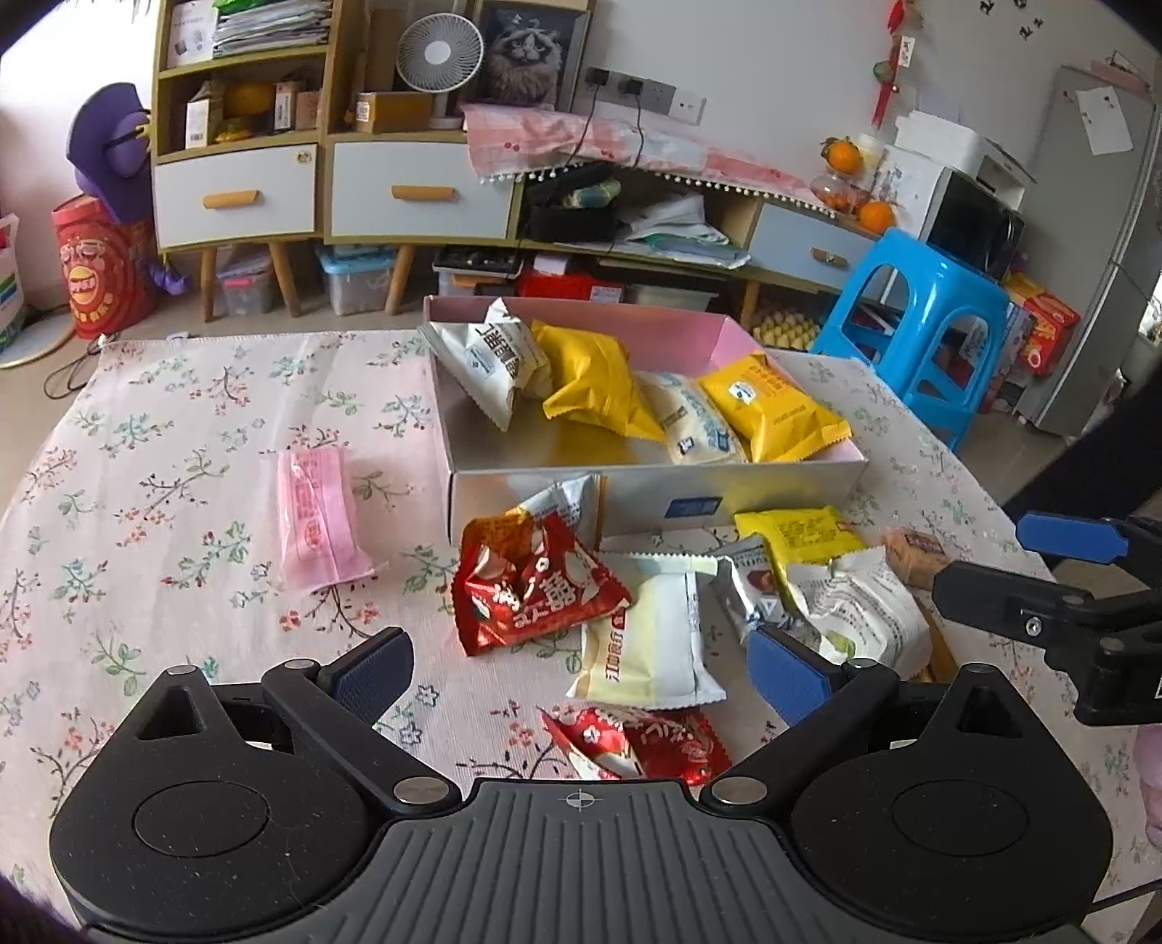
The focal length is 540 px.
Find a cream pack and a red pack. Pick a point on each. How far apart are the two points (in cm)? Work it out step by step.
Cream pack: at (642, 643), depth ≈ 21.0 cm
Red pack: at (534, 587), depth ≈ 20.5 cm
Gap in the image plane ≈ 4.8 cm
Depth gap = 21.0 - 20.5 = 0.5 cm
Straight-line distance = √(gap in the image plane² + depth gap²) = √(4.8² + 0.5²) = 4.8 cm
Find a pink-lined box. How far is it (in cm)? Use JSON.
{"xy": [653, 483], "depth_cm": 25.6}
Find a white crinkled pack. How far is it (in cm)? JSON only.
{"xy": [850, 611], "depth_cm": 22.0}
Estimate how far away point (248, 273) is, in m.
0.917
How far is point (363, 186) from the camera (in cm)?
84.0
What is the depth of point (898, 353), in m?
0.968
